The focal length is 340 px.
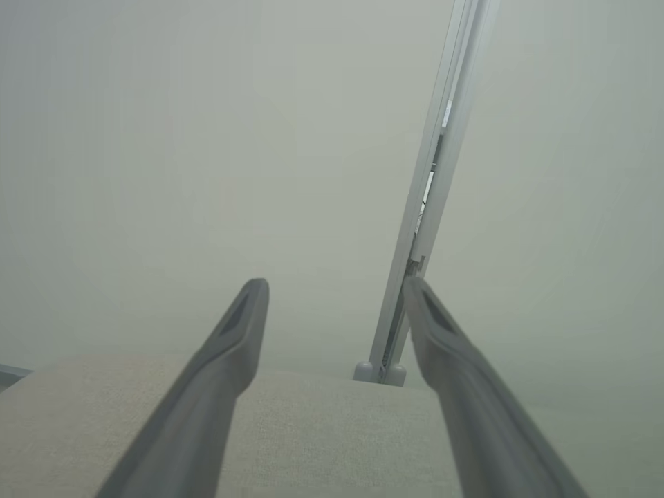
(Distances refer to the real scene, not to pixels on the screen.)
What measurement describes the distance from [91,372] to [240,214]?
1.241 feet

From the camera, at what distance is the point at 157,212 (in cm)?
69.9

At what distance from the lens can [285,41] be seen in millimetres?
620

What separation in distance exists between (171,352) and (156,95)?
0.543 metres

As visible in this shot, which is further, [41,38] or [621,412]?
[621,412]

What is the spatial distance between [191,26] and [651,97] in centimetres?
87.9

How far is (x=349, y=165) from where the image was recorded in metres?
0.668

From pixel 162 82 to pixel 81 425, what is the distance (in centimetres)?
58.3

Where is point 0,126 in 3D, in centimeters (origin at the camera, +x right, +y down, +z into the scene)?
(-65.7, -24.3, 66.4)

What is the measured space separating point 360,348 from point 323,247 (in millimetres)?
248

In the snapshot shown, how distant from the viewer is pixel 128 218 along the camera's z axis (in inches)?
27.70

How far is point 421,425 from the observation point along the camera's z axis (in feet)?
1.301

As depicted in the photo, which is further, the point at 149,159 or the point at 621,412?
the point at 621,412

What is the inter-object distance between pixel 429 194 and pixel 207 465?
67.7cm

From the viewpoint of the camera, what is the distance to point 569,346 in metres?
0.744

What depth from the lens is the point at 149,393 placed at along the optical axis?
38.2 centimetres

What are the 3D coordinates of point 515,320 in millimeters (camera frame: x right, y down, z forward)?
(413, 161, 736)

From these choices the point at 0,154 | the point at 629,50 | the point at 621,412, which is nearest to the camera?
the point at 629,50

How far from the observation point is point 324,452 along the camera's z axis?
32.9 centimetres

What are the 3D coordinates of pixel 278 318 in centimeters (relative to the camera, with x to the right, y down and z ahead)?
(-11.8, 15.4, 74.5)

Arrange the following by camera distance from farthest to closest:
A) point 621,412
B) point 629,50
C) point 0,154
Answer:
point 621,412
point 0,154
point 629,50

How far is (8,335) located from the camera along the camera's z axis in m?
0.778
